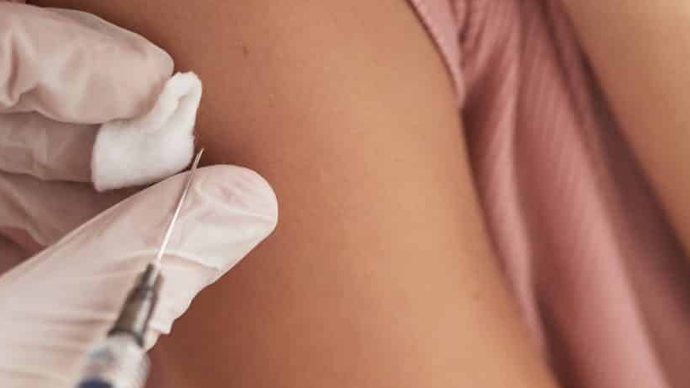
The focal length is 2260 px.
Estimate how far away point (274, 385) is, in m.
0.440
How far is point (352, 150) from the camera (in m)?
0.436
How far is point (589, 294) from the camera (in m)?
0.492
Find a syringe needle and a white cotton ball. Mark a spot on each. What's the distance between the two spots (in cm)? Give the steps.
Syringe needle: pixel (179, 209), depth ~ 41.7 cm
White cotton ball: pixel (149, 140), depth ~ 42.3 cm
Offset across the image ~ 1.4 cm
Depth offset = 42.3 - 41.7 = 0.6 cm
Total distance = sqrt(offset across the image**2 + depth offset**2) = sqrt(1.4**2 + 0.6**2) = 1.5 cm
